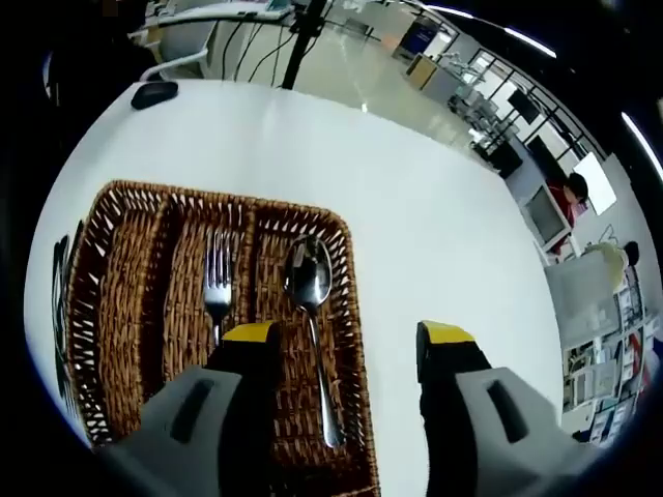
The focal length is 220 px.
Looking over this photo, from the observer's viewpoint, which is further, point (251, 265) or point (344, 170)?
point (344, 170)

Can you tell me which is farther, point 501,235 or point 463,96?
point 463,96

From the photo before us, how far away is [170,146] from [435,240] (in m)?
0.42

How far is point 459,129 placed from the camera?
3424mm

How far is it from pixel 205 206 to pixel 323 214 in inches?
4.44

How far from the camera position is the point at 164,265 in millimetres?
150

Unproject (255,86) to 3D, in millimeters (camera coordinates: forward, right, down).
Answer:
(365, -186, -311)

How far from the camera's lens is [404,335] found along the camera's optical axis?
0.721 feet

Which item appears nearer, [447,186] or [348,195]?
[348,195]

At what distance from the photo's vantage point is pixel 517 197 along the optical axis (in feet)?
9.20

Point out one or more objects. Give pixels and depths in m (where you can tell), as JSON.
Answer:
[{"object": "spoon", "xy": [308, 312], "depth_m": 0.180}, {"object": "tray", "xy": [134, 312]}, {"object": "fork", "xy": [217, 281], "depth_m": 0.164}]

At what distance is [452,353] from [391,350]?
15.4 cm

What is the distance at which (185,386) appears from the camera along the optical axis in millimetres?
47

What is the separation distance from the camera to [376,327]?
0.21m

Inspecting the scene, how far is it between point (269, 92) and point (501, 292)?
603 millimetres

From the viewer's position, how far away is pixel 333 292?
198 mm

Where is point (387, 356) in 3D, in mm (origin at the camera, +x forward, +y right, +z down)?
(201, 47, 131)

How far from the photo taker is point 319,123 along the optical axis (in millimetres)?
359
